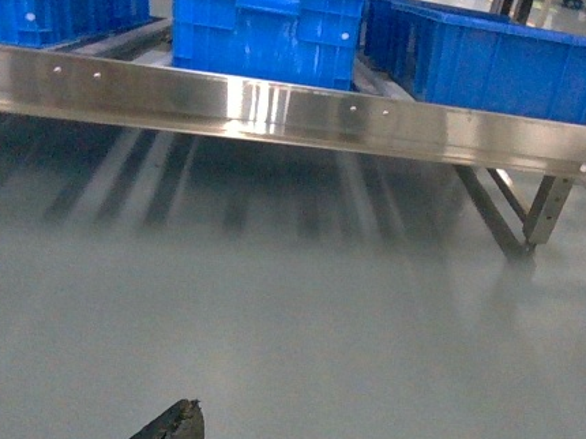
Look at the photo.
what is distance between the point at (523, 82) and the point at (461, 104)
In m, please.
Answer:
0.126
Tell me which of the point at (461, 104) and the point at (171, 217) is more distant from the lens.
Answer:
point at (171, 217)
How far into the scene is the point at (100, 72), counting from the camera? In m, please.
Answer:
0.923
